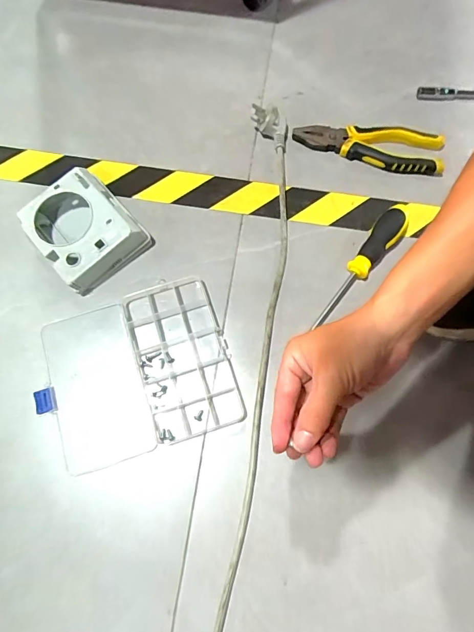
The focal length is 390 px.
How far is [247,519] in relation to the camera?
38.6 centimetres

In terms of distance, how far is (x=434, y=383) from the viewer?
0.422 m

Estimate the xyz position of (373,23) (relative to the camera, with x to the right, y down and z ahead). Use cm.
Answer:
(20.3, -43.4, 57.2)

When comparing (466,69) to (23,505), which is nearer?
(23,505)

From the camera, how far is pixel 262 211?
48.6cm

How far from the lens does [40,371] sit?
1.413 ft

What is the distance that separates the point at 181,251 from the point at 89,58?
32.5cm

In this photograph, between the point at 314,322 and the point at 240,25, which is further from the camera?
the point at 240,25

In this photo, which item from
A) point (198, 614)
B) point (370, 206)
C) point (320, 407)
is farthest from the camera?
point (370, 206)

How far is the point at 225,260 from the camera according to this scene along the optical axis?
1.539ft

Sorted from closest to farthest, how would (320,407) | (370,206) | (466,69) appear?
1. (320,407)
2. (370,206)
3. (466,69)

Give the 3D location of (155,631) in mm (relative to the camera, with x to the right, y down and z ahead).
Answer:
(-77, 299, 365)

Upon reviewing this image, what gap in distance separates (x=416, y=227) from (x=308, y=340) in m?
0.276

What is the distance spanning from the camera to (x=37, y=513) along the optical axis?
397 mm

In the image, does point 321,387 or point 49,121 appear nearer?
point 321,387

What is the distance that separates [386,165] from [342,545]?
0.443 m

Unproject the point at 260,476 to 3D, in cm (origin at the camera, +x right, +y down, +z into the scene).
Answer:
(2.5, 16.7, 40.2)

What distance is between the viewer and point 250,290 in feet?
1.513

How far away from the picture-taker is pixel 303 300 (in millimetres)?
450

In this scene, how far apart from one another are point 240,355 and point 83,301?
0.642 feet

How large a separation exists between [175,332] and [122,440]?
12.9 cm

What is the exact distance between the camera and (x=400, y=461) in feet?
1.338

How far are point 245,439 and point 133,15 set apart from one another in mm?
618
